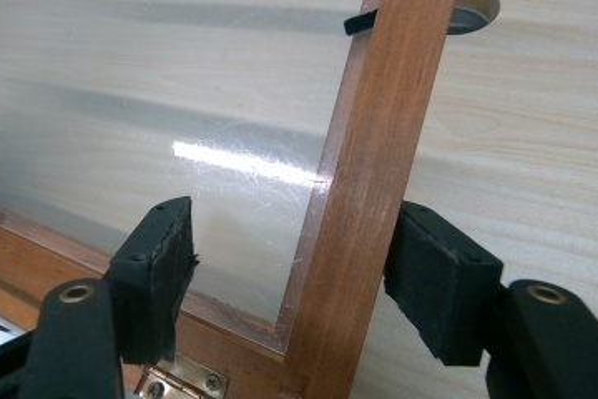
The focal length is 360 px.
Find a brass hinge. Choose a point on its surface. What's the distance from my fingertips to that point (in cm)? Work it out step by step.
Where the fingertips would meet: pixel (285, 220), depth ≈ 11.2 cm
Brass hinge: pixel (180, 379), depth ≈ 8.8 cm
Ahead = object depth − fingertip depth = 8.8 − 11.2 = -2.4 cm
Right of the fingertips ≈ -2.8 cm
Down from the fingertips ≈ 3.8 cm
Total distance = √(ahead² + right² + down²) = √((-2.4)² + (-2.8)² + 3.8²) = 5.3 cm
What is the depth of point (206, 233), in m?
0.183
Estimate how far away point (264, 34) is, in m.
0.249
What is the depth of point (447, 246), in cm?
7.2
